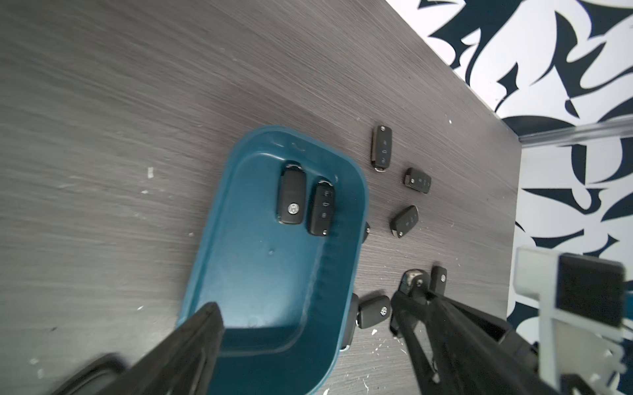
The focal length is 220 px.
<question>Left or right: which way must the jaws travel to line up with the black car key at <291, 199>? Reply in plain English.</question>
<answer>Relative to the gripper, the black car key at <291, 199> is on the left.</answer>
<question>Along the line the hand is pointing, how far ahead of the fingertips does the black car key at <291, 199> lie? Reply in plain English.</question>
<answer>Measured along the approach axis, the fingertips are short of the black car key at <291, 199> by 17.0cm.</answer>
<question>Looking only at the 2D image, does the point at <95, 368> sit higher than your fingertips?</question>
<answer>No.</answer>
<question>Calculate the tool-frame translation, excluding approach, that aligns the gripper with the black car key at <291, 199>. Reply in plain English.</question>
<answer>To center the black car key at <291, 199> on the tool axis, the gripper moves 3.6cm to the left and 4.0cm down.</answer>
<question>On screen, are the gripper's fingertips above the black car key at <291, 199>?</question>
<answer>No.</answer>
